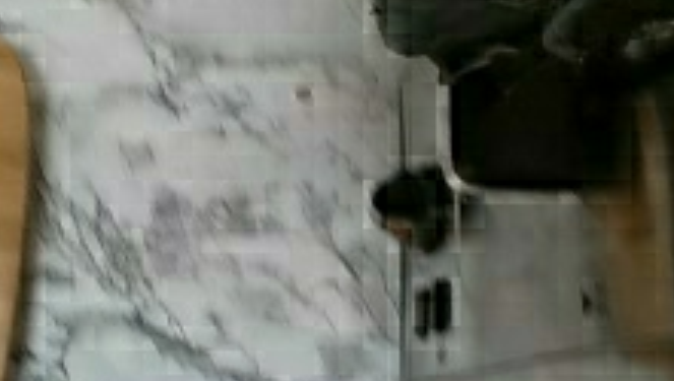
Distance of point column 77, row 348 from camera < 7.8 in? no
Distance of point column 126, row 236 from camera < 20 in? yes
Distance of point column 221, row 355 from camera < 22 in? yes
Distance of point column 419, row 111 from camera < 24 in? yes
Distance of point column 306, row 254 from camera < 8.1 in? no
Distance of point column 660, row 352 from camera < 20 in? yes
